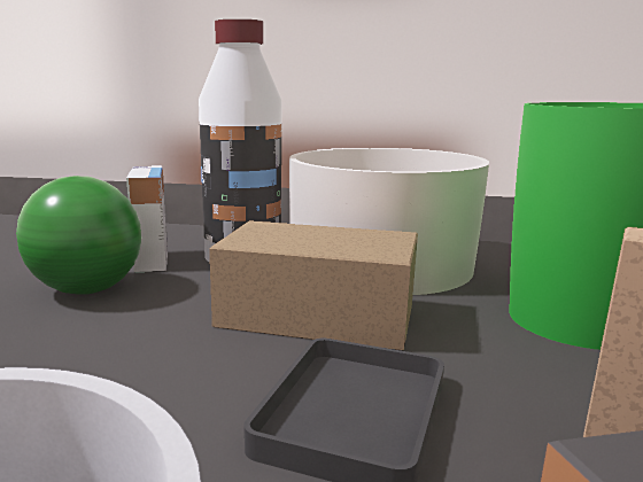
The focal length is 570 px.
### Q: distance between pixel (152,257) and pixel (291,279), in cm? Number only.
13

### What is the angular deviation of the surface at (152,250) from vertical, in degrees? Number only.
0

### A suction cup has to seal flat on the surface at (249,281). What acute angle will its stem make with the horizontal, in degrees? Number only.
0

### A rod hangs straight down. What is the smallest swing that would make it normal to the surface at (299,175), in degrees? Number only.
90

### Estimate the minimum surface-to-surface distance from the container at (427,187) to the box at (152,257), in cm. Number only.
8

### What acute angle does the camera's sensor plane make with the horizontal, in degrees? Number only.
75

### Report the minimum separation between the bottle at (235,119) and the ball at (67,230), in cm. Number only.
5

